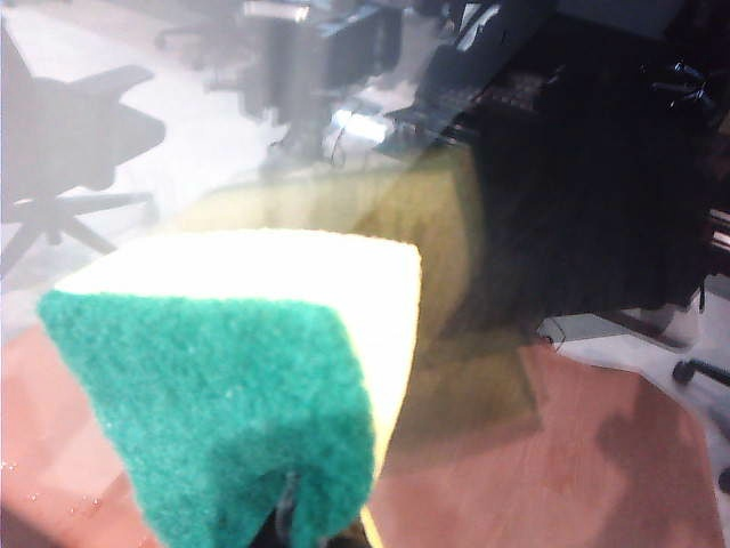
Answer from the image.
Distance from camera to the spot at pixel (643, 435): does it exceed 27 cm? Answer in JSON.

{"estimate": true}

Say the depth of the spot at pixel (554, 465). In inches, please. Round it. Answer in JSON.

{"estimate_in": 22}

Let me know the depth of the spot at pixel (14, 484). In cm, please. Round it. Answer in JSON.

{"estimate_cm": 45}

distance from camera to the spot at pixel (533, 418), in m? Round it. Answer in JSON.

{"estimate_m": 0.60}

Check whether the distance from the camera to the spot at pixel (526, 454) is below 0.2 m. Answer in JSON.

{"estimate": false}

